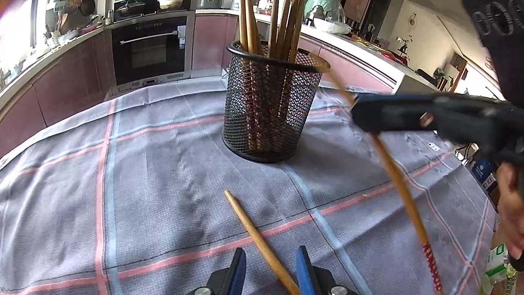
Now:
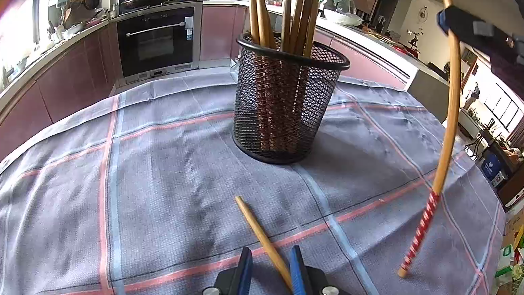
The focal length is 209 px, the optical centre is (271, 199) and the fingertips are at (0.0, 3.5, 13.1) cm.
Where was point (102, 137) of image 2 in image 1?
[100, 138]
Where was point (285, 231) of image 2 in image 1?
[272, 223]
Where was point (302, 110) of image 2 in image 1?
[287, 112]
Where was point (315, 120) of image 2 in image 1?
[300, 121]
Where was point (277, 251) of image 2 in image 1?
[264, 241]
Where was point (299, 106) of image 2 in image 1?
[285, 108]
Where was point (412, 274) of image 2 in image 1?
[398, 264]
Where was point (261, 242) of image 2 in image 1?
[249, 232]
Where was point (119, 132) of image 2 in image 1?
[116, 133]
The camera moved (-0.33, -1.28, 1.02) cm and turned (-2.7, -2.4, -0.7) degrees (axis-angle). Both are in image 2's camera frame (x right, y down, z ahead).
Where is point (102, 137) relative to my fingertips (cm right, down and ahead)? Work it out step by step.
Match in image 1: (100, 138)
Lens distortion: too large to triangulate
Depth ≈ 16.5 cm
Right of the camera ≈ -18.6 cm
Down from the camera ≈ -6.8 cm
Offset = (right, down, depth) − fingertips = (-18.6, -6.8, 16.5) − (0.0, 3.5, 13.1) = (-18.6, -10.3, 3.4) cm
Between the fingers? no
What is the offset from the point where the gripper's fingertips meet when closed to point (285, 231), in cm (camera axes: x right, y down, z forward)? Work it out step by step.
Match in image 1: (272, 223)
Lens distortion: small
Without the rotation = (272, 223) rotated by (2.7, 2.4, 0.7) degrees = (281, 213)
Shift in y = 213 − 231 = -18 px
Pixels from centre = 213 − 199 = 14 px
Depth = (focal length × move down − pixels from centre × move ahead) ÷ shift = (209 × (-1.28) − 14 × 1.02) ÷ (-18) = (-267.52 − 14.28) ÷ (-18) = -281.8 ÷ (-18) = 15.7 cm
Right of the camera = (x − centre x) × depth ÷ focal length = (285 − 271) × 15.7 ÷ 209 = 1.1 cm
Down from the camera = (y − centre y) × depth ÷ focal length = (231 − 199) × 15.7 ÷ 209 = 2.4 cm
Offset = (right, down, depth) − fingertips = (1.1, 2.4, 15.7) − (0.0, 3.5, 13.1) = (1.1, -1.1, 2.6) cm
Between the fingers? no
